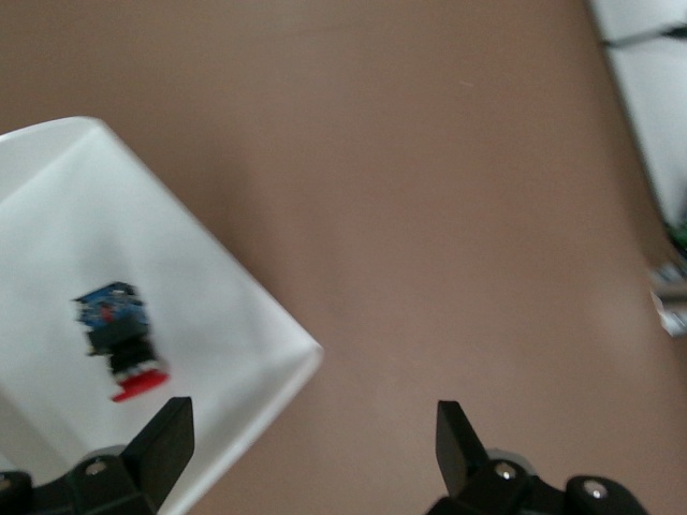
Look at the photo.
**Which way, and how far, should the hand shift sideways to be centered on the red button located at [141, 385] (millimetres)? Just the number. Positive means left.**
+138

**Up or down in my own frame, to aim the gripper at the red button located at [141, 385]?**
down

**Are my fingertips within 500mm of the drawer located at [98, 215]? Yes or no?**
yes

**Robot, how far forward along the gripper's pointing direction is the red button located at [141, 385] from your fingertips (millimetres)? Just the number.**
136

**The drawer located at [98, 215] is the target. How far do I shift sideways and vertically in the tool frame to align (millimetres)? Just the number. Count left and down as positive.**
(+182, -75)

